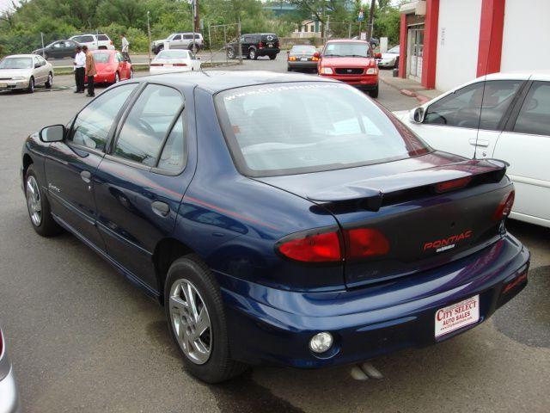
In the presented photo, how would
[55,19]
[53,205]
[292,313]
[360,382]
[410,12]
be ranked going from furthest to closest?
[55,19]
[410,12]
[53,205]
[360,382]
[292,313]

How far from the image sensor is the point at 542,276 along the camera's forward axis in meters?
4.57

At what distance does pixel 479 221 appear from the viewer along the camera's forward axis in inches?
120

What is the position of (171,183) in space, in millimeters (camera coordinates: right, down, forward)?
(-574, -126, 3236)

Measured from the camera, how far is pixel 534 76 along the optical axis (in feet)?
17.0

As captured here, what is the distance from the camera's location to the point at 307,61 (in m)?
28.9

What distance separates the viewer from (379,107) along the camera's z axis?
3963 mm

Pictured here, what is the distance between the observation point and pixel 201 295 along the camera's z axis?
2.94 m

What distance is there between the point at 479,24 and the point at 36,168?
13.7m

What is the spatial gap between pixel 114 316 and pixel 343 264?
203 centimetres

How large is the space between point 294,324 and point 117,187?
1754 millimetres

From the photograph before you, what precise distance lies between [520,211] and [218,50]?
4403cm

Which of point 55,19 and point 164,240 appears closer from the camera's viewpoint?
point 164,240

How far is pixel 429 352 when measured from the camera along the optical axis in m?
3.44

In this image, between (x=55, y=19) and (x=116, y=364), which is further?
(x=55, y=19)

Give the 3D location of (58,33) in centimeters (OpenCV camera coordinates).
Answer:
(-1989, -1587, 5347)

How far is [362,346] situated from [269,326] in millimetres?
414

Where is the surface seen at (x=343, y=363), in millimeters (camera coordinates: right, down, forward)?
(299, 686, 2553)

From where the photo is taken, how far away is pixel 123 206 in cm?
364

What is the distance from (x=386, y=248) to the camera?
2684mm

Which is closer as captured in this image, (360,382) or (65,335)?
(360,382)

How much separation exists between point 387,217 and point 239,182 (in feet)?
2.47

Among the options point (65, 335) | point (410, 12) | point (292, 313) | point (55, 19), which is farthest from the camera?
point (55, 19)
